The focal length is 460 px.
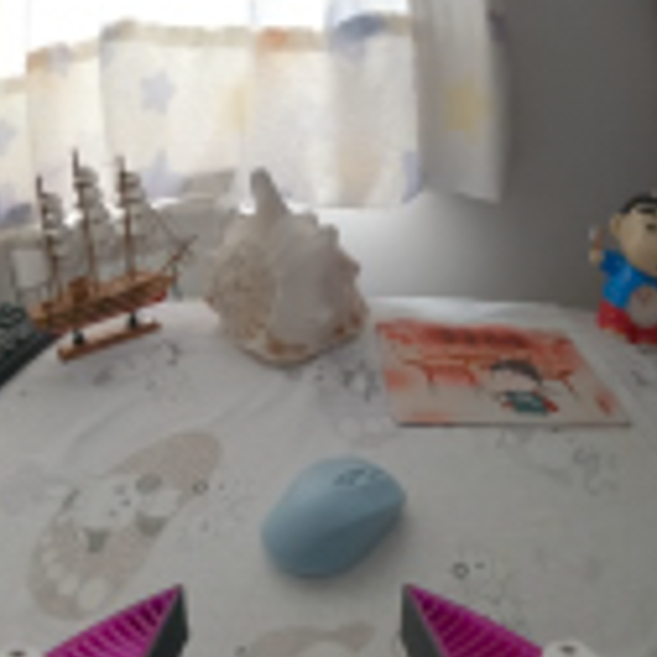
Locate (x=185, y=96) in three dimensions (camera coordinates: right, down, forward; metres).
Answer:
(-0.228, -0.406, 0.674)

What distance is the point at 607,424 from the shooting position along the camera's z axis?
38.7 cm

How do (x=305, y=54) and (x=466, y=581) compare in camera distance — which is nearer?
(x=466, y=581)

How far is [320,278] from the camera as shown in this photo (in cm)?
44.9

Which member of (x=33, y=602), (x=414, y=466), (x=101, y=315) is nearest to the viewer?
(x=33, y=602)

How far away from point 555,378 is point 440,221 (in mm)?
408

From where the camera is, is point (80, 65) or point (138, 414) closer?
point (138, 414)

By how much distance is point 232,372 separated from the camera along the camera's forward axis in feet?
1.460

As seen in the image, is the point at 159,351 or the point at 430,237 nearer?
the point at 159,351

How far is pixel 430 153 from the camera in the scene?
74.6 centimetres

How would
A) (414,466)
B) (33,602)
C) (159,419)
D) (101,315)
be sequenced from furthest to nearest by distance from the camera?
(101,315) → (159,419) → (414,466) → (33,602)

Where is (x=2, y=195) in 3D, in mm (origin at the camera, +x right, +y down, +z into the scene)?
(-623, -303, 701)

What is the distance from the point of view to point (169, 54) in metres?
0.627

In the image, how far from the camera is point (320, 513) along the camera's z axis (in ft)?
0.826

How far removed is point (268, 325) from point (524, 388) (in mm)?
270

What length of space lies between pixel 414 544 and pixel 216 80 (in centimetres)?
74.5

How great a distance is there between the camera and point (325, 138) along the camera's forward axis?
0.662m

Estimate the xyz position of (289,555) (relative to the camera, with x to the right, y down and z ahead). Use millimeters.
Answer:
(-22, 131, 242)

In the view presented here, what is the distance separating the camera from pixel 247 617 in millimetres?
214

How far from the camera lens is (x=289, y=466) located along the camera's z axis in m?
0.330

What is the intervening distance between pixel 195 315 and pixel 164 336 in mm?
63

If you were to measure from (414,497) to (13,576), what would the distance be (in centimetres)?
28.8

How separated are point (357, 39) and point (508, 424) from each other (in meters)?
0.551
